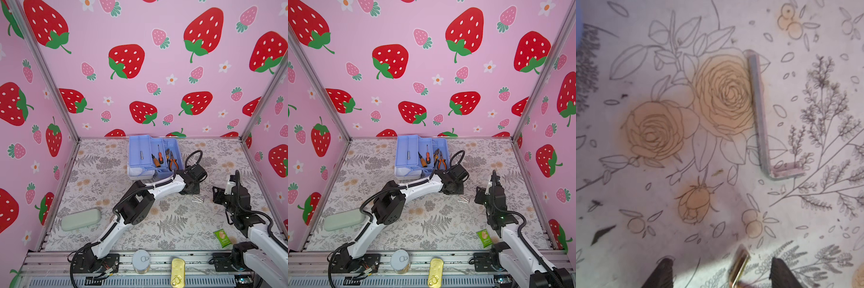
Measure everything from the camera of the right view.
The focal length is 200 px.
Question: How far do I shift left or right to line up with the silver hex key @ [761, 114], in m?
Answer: About 0.021 m to the right, I think.

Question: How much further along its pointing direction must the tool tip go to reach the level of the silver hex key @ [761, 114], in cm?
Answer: Roughly 4.2 cm ahead of the tips.

